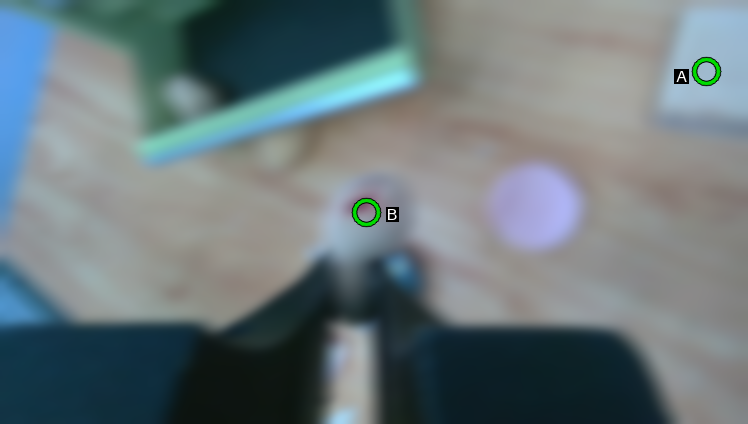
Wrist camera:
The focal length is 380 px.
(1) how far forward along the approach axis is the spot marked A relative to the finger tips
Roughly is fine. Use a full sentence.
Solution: Along the gripper's pointing direction, the spot marked A lies ahead of the fingertips by 4 inches.
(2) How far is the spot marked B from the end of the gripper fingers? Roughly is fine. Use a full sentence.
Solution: The gap between the jaw tips and the spot marked B is about 1 inch.
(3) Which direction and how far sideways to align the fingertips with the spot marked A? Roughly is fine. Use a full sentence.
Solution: The side offset from the fingertips to the spot marked A works out to 8 inches right.
